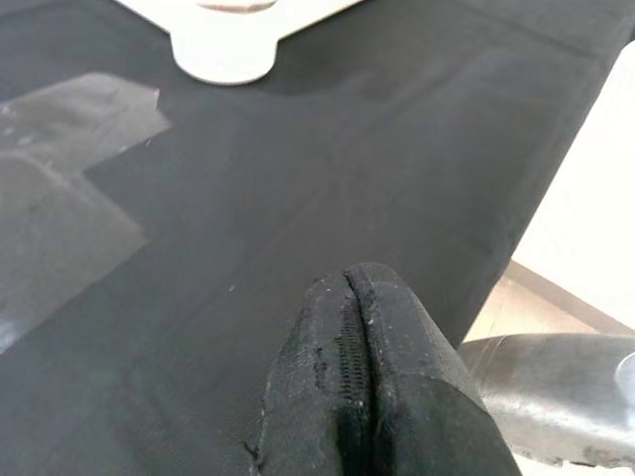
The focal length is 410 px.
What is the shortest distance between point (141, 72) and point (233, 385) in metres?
0.201

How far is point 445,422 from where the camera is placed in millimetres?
56

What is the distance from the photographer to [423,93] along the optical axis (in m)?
0.292

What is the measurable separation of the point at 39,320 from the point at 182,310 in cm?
5.4

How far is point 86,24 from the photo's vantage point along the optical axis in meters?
0.278

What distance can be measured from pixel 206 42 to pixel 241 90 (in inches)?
1.31

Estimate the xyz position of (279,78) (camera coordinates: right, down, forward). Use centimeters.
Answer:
(-2.5, -10.5, 27.5)

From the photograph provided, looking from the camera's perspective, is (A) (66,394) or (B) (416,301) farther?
(A) (66,394)

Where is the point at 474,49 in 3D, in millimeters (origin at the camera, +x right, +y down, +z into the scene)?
(128, -154, 338)

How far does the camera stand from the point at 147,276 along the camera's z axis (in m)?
0.184

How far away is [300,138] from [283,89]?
4.5 centimetres

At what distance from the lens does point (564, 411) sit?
30.4cm

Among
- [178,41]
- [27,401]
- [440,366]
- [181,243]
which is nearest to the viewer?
[440,366]

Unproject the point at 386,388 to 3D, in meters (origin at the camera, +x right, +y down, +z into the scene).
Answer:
(0.010, 0.022, 0.061)

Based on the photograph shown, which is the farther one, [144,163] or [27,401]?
[144,163]

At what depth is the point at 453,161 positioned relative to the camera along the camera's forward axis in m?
0.256

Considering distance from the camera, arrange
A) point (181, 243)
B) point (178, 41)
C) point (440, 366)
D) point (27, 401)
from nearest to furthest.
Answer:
point (440, 366)
point (27, 401)
point (181, 243)
point (178, 41)

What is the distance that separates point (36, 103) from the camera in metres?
0.232

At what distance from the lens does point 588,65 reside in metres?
0.350

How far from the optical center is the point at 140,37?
0.905 ft

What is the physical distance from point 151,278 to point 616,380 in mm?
322

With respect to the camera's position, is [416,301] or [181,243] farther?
[181,243]

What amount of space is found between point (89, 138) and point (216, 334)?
0.131m
